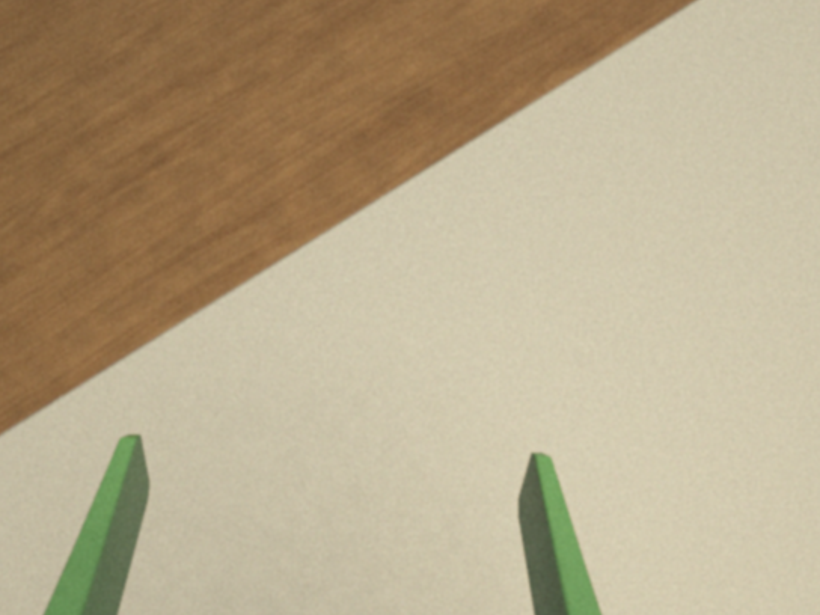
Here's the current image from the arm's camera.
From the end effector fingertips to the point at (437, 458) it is 25.8 cm.
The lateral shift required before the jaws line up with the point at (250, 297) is 5.4 cm left.
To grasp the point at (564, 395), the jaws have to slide right.
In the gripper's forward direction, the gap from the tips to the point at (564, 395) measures 18.1 cm.
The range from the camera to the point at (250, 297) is 39.4 cm.
